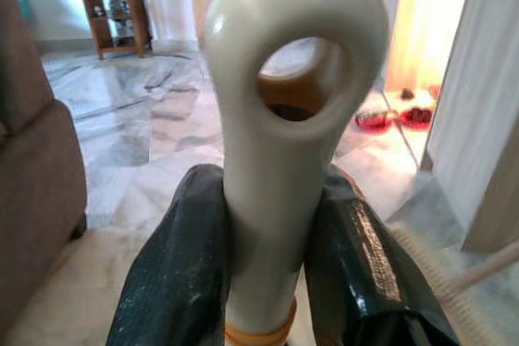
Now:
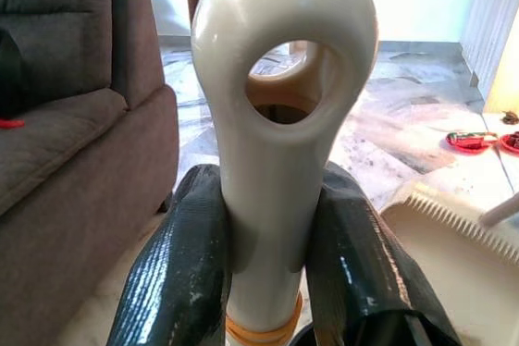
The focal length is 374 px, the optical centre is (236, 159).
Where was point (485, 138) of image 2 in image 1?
[387, 116]
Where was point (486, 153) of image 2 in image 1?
[390, 130]
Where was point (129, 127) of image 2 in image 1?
[12, 155]
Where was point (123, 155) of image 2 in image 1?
[10, 189]
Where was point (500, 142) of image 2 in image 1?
[400, 119]
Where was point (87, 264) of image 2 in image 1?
out of view
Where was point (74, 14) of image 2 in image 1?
out of view
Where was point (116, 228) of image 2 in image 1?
[14, 273]
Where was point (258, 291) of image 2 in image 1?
on the gripper
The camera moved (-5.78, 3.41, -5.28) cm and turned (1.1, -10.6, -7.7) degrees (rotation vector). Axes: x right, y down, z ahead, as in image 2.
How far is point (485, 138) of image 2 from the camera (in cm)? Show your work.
In image 1: (387, 116)
Lens distortion: small
Without the rotation = (387, 116) rotated by (-1.1, 10.6, 7.7) degrees = (479, 147)
Disparity in y = 147 - 138 = 9 px, too small to triangulate
Depth by eye ≈ 153.9 cm
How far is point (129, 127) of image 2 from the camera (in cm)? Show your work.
In image 1: (12, 155)
Lens distortion: small
Without the rotation = (12, 155) rotated by (-1.1, 10.6, 7.7) degrees = (99, 139)
Disparity in x = 99 - 129 = -30 px
Pixels from centre = 99 - 236 = -137 px
Depth = (focal length × move right - pixels from centre × move ahead) / disparity = (374 × (-5.78) - (-137) × (-5.28)) / (-30) = (-2161.72 - 723.36) / (-30) = -2885.08 / (-30) = 96.2 cm
